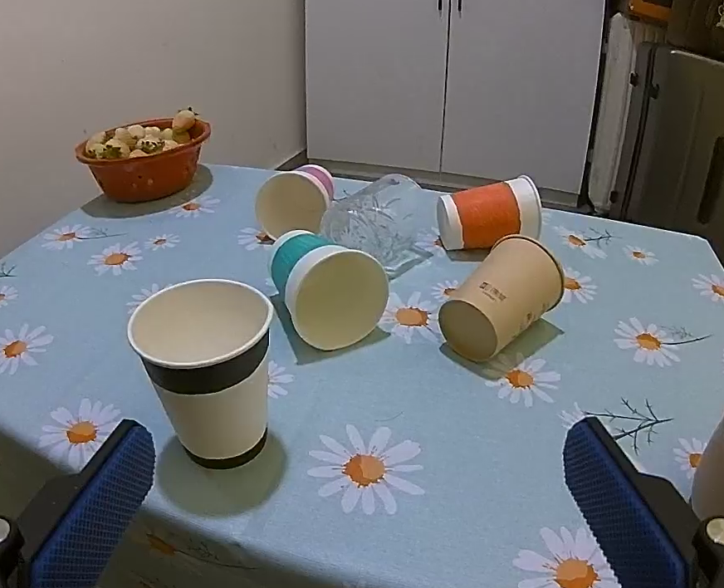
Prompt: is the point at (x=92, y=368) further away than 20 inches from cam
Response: No

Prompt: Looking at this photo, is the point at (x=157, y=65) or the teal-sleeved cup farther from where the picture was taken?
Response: The point at (x=157, y=65)

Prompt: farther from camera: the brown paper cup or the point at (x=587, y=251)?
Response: The point at (x=587, y=251)

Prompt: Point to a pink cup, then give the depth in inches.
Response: (x=294, y=201), 19.3 inches

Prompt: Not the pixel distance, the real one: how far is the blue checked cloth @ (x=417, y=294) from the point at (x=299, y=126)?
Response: Not in the image

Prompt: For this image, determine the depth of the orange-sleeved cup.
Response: 18.5 inches

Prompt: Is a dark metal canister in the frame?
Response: No

